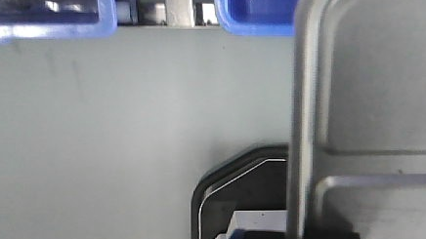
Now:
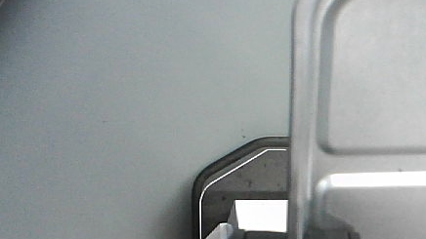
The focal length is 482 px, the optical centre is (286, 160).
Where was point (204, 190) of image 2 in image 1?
[204, 200]
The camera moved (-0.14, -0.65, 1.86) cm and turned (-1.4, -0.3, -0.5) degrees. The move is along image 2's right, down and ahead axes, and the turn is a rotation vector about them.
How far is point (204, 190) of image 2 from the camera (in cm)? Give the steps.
Match in image 1: (204, 200)
Lens distortion: small
Corrected for the turn = (204, 200) rotated by (1.4, 0.3, 0.5) degrees = (206, 187)
Parallax in y = 187 - 190 = -3 px, too small to triangulate
Depth by eye ≈ 83.1 cm
